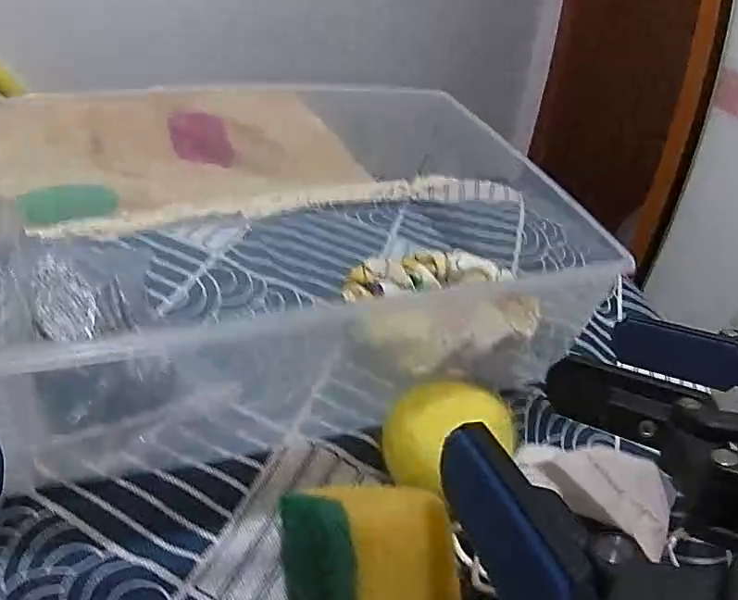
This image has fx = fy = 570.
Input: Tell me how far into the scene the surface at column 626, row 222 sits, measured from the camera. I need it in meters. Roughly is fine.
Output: roughly 1.99 metres
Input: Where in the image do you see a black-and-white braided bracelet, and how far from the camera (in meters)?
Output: black-and-white braided bracelet not found
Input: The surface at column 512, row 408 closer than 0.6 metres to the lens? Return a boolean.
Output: true
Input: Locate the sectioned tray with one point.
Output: sectioned tray not visible
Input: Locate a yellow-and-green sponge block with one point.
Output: column 371, row 573
